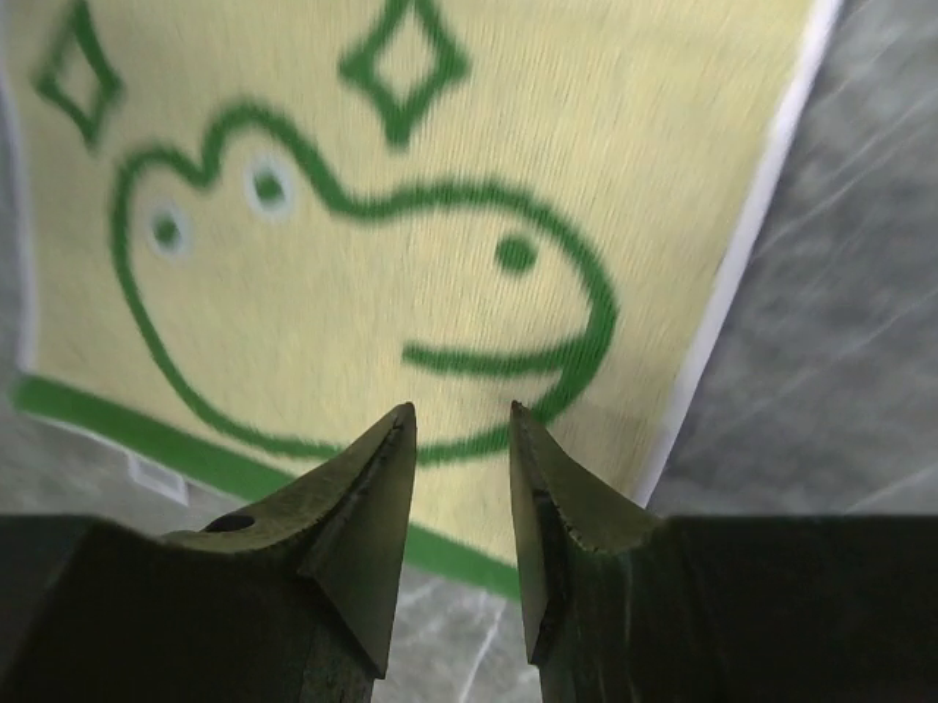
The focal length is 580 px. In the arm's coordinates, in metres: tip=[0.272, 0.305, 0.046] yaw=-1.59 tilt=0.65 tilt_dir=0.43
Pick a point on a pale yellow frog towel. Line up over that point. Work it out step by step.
Pale yellow frog towel: at (308, 216)
Spot straight below the gripper: (491, 385)
Gap right in the image ≈ -0.058 m
Gap up in the image ≈ 0.049 m
Image right, in the arm's axes = (cos(yaw), sin(yaw)) = (cos(-1.59), sin(-1.59)) = (-0.019, -1.000)
Image up, in the arm's axes = (-sin(yaw), cos(yaw)) = (1.000, -0.019)
Move = gap right × image right + gap up × image up = -0.058 × (-0.019, -1.000) + 0.049 × (1.000, -0.019) = (0.050, 0.057) m
Target = tip + move = (0.272, 0.305) + (0.050, 0.057) = (0.322, 0.362) m
Distance to move = √(0.050² + 0.057²) = 0.076 m
Lined up before the move (within 0.02 m)? 0.076 ≥ 0.02, so no
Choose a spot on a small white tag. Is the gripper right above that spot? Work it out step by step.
Small white tag: at (148, 475)
Spot straight below the gripper: (491, 385)
Gap right in the image ≈ -0.157 m
Gap up in the image ≈ -0.062 m
Image right, in the arm's axes = (cos(yaw), sin(yaw)) = (cos(-1.59), sin(-1.59)) = (-0.019, -1.000)
Image up, in the arm's axes = (-sin(yaw), cos(yaw)) = (1.000, -0.019)
Move = gap right × image right + gap up × image up = -0.157 × (-0.019, -1.000) + (-0.062) × (1.000, -0.019) = (-0.059, 0.158) m
Target = tip + move = (0.272, 0.305) + (-0.059, 0.158) = (0.213, 0.463) m
Distance to move = √((-0.059)² + 0.158²) = 0.169 m
Lined up (within 0.02 m)? 0.169 ≥ 0.02, so no
